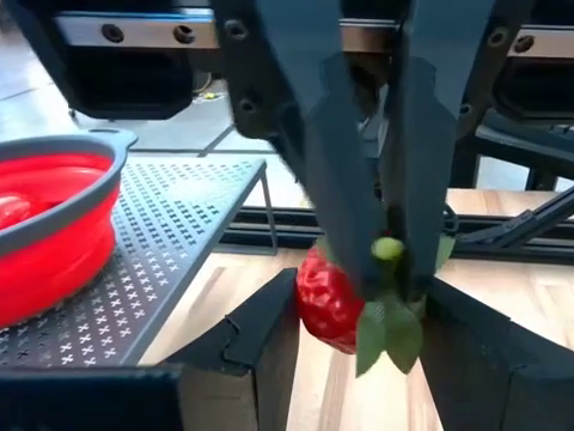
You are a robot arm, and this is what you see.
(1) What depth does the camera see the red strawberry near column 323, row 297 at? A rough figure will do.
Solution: 90 mm
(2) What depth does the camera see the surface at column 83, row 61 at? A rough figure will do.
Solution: 129 mm
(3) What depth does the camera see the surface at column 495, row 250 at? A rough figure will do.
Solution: 450 mm
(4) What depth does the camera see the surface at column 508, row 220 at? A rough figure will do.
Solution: 444 mm
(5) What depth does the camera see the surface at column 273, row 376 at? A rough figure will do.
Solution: 72 mm
